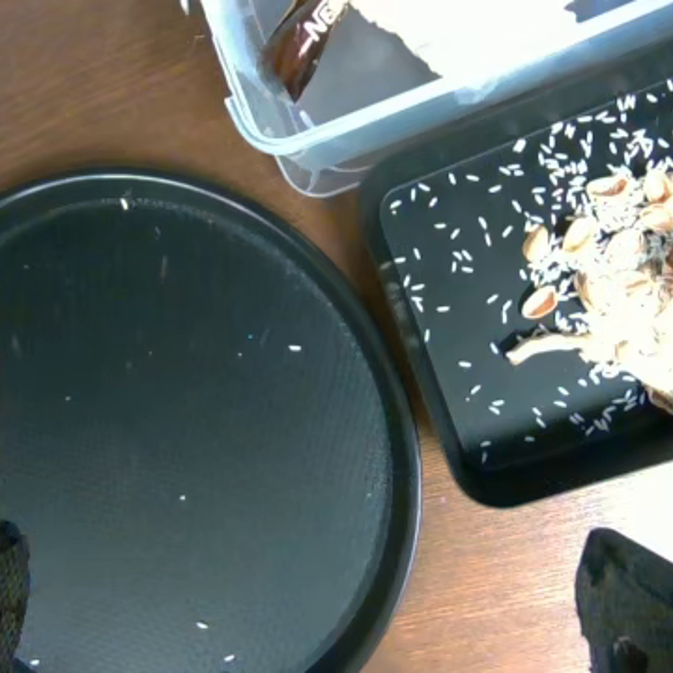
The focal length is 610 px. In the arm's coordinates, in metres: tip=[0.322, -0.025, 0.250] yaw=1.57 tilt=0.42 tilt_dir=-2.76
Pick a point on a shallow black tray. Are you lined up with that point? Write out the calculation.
Shallow black tray: at (518, 460)
Spot straight below the gripper: (375, 381)
Error right in the image ≈ 0.080 m
Error up in the image ≈ -0.043 m
Image right, in the arm's axes = (cos(yaw), sin(yaw)) = (cos(1.57), sin(1.57)) = (0.001, 1.000)
Image up, in the arm's axes = (-sin(yaw), cos(yaw)) = (-1.000, 0.001)
Move = error right × image right + error up × image up = 0.080 × (0.001, 1.000) + (-0.043) × (-1.000, 0.001) = (0.043, 0.080) m
New position = tip + move = (0.322, -0.025) + (0.043, 0.080) = (0.365, 0.055) m
Length of the move = √(0.043² + 0.080²) = 0.091 m
Lined up (within 0.02 m)? 0.091 ≥ 0.02, so no
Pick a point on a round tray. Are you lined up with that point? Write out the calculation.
Round tray: at (195, 436)
Spot straight below the gripper: (375, 381)
Error right in the image ≈ -0.108 m
Error up in the image ≈ -0.038 m
Image right, in the arm's axes = (cos(yaw), sin(yaw)) = (cos(1.57), sin(1.57)) = (0.001, 1.000)
Image up, in the arm's axes = (-sin(yaw), cos(yaw)) = (-1.000, 0.001)
Move = error right × image right + error up × image up = -0.108 × (0.001, 1.000) + (-0.038) × (-1.000, 0.001) = (0.038, -0.108) m
New position = tip + move = (0.322, -0.025) + (0.038, -0.108) = (0.360, -0.133) m
Length of the move = √(0.038² + (-0.108)²) = 0.114 m
Lined up (within 0.02 m)? 0.114 ≥ 0.02, so no
